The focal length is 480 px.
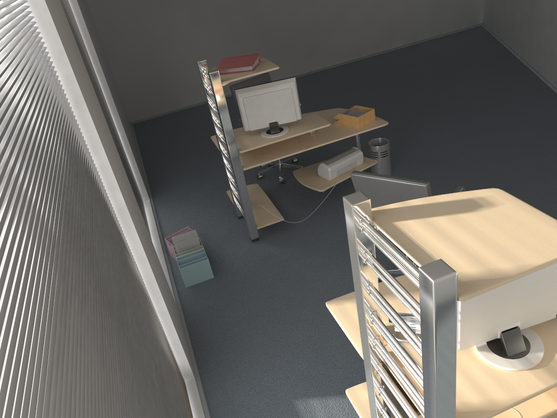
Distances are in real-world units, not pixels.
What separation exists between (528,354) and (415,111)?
495 cm

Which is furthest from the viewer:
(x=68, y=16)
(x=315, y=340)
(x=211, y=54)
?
(x=211, y=54)

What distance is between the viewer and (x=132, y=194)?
315 cm

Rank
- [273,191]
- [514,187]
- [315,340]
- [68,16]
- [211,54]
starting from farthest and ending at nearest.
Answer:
[211,54], [273,191], [514,187], [68,16], [315,340]

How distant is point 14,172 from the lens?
39.6 inches

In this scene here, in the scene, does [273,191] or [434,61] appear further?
[434,61]

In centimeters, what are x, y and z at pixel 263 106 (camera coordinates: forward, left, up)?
(407, 13, 86)

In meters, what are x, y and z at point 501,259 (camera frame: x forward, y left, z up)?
(1.42, -0.66, -0.15)

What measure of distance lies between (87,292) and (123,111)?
19.8 feet

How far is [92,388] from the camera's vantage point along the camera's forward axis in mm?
1001

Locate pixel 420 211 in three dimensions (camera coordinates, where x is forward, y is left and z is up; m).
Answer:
(1.71, -0.50, -0.01)

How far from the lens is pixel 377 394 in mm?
2160

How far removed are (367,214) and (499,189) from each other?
0.49m

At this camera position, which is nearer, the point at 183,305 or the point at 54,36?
the point at 54,36

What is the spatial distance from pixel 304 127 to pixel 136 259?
6.89 ft

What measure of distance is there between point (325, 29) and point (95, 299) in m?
8.03

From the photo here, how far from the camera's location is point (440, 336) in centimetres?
137

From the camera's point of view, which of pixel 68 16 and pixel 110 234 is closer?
pixel 110 234

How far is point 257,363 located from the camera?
3.17 metres

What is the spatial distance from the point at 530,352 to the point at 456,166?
3375 millimetres

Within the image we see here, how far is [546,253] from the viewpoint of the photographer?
140cm

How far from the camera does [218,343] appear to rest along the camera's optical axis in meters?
3.39

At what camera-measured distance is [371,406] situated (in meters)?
2.26
